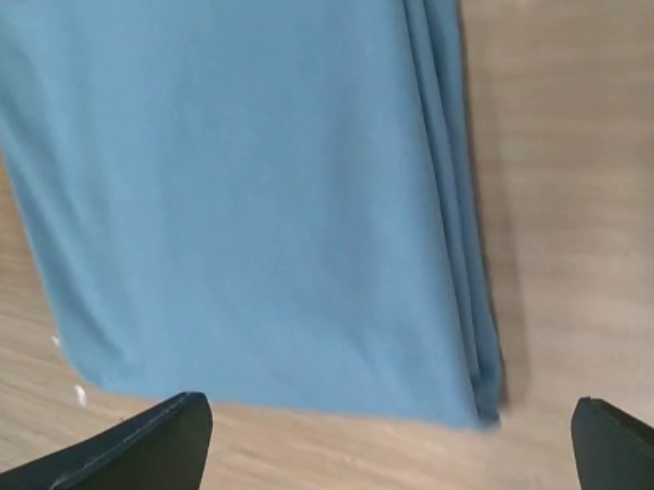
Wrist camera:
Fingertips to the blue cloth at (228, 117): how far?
Around 6.9 in, I'd say.
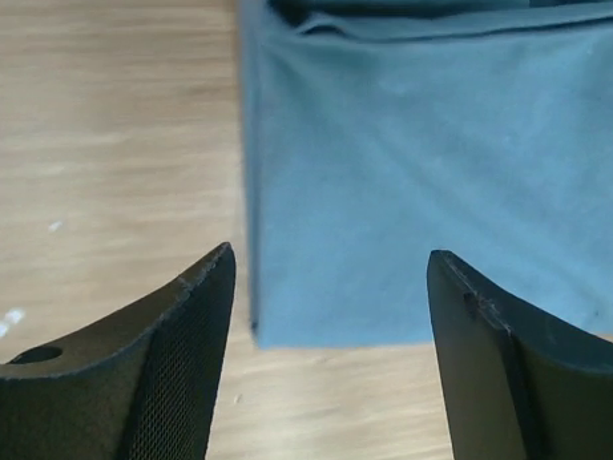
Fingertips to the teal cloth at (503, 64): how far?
Around 5.0 in, I'd say.
